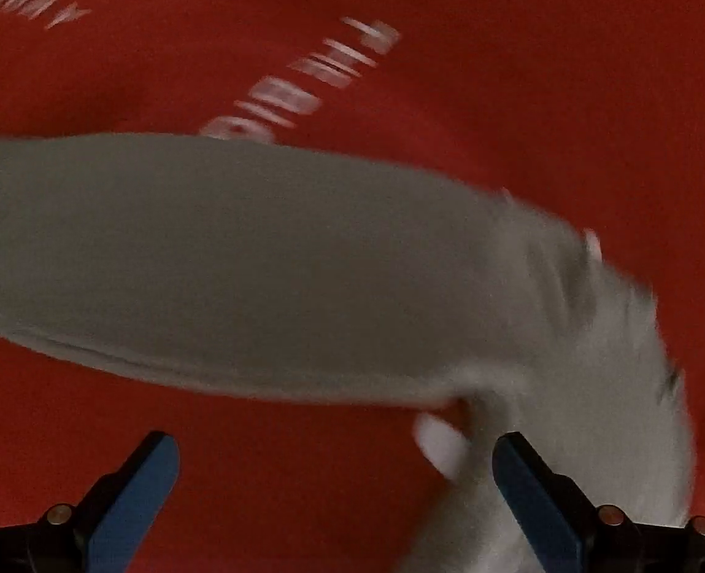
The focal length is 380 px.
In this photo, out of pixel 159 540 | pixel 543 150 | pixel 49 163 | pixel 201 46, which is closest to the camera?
pixel 159 540

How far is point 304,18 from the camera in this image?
0.214 m

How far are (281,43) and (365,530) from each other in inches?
10.15

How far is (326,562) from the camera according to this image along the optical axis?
112 mm

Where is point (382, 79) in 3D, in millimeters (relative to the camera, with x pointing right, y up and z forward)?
(20, 130, 212)

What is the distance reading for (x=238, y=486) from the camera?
0.369ft

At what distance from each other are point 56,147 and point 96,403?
0.122 metres

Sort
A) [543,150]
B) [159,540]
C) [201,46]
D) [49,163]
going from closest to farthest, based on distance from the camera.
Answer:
[159,540]
[49,163]
[201,46]
[543,150]

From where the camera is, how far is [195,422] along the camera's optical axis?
114 millimetres

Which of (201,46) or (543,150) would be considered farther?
(543,150)

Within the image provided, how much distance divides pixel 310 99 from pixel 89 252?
0.435ft

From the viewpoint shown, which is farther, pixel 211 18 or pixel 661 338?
pixel 661 338

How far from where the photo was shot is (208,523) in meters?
0.105

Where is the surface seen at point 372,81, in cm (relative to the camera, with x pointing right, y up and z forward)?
(1.3, 12.5, 20.8)

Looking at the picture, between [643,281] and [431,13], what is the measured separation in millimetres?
271

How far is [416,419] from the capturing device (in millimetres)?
142

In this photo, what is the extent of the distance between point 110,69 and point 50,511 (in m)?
0.210

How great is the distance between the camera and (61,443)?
0.095 m

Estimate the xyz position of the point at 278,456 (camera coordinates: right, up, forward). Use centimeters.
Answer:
(-2.6, -5.9, 12.0)

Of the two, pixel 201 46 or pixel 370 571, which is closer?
pixel 370 571

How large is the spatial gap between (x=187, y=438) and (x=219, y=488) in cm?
2.1

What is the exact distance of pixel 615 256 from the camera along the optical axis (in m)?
0.251

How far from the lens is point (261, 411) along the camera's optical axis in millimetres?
123
